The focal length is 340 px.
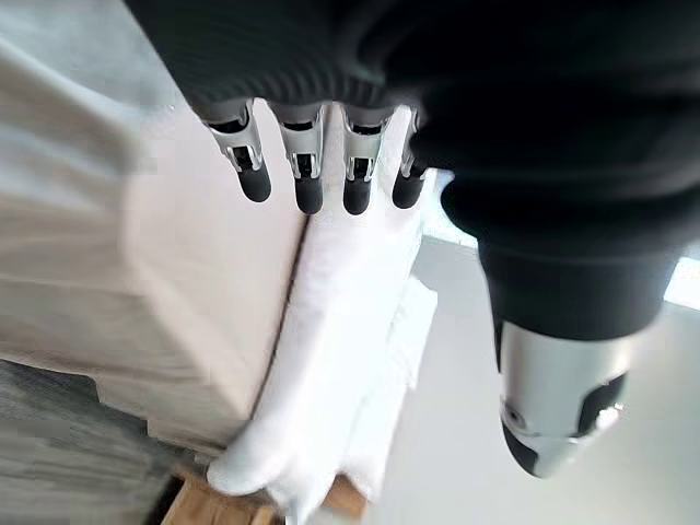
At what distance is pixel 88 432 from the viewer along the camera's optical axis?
0.928 metres

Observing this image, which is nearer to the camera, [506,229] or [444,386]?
[506,229]

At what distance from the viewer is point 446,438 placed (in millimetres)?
1429

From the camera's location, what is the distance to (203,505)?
124.4cm

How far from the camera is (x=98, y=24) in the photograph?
17.4 centimetres

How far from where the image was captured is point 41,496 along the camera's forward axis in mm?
853

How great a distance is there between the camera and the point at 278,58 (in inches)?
2.64

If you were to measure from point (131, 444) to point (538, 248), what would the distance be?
1.373m

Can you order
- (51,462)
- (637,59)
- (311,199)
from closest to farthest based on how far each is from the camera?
1. (637,59)
2. (311,199)
3. (51,462)

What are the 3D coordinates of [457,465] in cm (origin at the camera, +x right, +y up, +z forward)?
(40.2, -73.7, 137.9)

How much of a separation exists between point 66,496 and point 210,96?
1.294m

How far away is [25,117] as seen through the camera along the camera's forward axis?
17.3 cm

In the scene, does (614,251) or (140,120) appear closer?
(614,251)

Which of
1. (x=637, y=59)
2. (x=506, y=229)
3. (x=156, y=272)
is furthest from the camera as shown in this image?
(x=156, y=272)

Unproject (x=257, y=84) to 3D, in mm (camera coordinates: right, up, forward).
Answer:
(-22, 44, 76)

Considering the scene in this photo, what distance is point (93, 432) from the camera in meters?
0.943

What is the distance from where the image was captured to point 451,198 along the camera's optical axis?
0.073 m

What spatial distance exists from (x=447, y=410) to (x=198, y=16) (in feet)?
5.239

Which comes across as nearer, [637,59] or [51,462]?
[637,59]

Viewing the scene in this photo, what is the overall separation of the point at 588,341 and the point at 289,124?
0.121m

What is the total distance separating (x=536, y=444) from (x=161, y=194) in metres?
0.238

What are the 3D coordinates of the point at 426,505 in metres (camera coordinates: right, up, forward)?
(0.263, -0.861, 1.321)

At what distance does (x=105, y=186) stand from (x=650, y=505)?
189.2 centimetres
